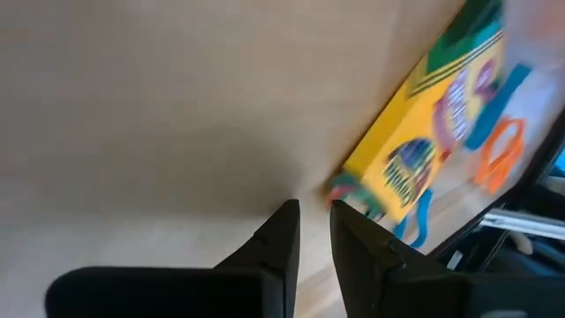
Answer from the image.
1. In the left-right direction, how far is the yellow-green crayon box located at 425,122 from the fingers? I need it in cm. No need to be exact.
Just about 5 cm to the right.
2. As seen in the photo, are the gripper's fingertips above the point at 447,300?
Yes.
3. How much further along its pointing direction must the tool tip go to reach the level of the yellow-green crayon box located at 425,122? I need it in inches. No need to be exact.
1 in along the approach axis.
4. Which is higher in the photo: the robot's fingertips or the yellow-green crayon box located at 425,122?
The yellow-green crayon box located at 425,122 is higher in the photo.
